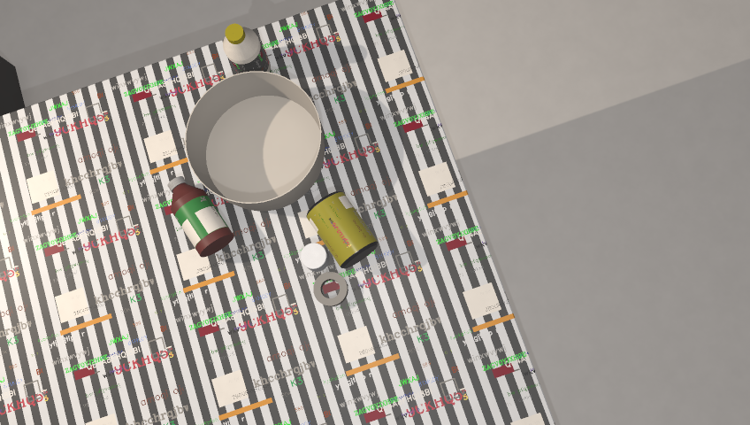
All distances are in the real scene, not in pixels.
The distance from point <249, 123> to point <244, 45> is 15.0 centimetres.
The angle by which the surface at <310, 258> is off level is 0 degrees.
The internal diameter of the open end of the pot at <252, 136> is 22.0 centimetres.
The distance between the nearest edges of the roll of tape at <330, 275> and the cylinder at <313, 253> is 0.8 centimetres.
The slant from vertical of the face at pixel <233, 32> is 90 degrees.
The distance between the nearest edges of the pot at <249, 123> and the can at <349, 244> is 3.5 centimetres.
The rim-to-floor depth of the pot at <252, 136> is 9.1 centimetres.
